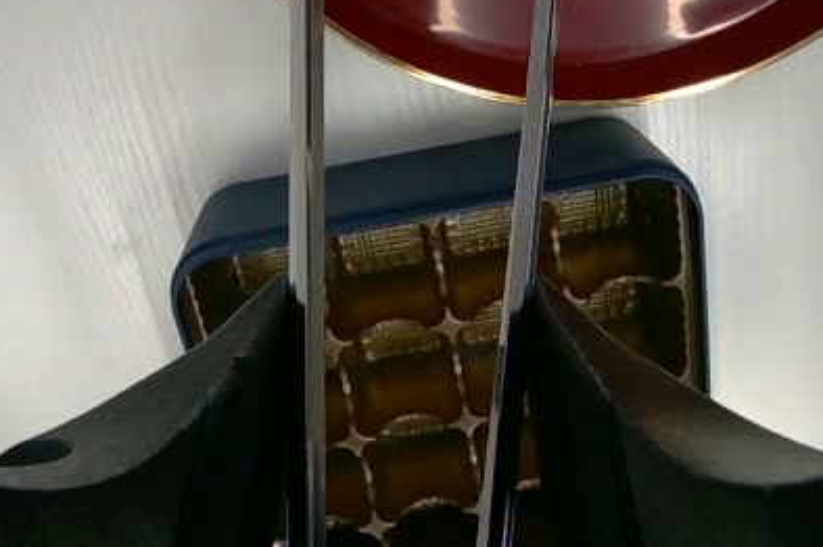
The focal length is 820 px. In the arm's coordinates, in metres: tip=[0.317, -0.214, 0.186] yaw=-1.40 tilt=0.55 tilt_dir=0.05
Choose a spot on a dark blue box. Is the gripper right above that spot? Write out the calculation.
Dark blue box: at (385, 180)
Going straight down, the gripper lands at: (379, 93)
Error right in the picture ≈ 0.001 m
Error up in the picture ≈ -0.026 m
Picture right, in the arm's axes = (cos(yaw), sin(yaw)) = (cos(-1.40), sin(-1.40)) = (0.170, -0.985)
Picture up, in the arm's axes = (-sin(yaw), cos(yaw)) = (0.985, 0.170)
Move = error right × picture right + error up × picture up = 0.001 × (0.170, -0.985) + (-0.026) × (0.985, 0.170) = (-0.025, -0.005) m
Goal = tip + move = (0.317, -0.214) + (-0.025, -0.005) = (0.292, -0.219) m
Length of the move = √((-0.025)² + (-0.005)²) = 0.025 m
Lined up (within 0.02 m)? 0.025 ≥ 0.02, so no
